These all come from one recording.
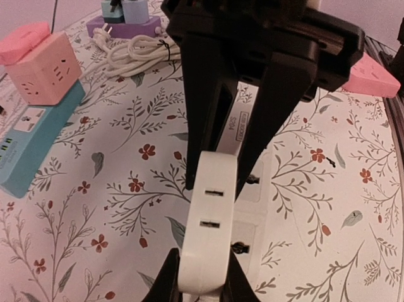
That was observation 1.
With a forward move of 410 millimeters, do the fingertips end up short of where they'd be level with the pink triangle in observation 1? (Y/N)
N
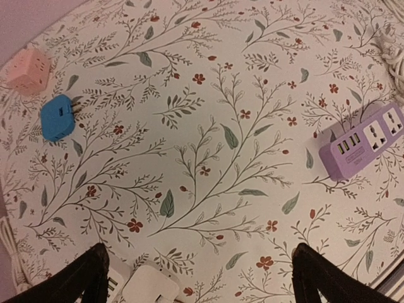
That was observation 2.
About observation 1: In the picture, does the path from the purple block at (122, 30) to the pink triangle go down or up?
down
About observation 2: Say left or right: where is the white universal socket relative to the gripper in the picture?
right
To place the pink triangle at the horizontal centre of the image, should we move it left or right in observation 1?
left
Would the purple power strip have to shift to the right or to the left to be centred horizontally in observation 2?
left
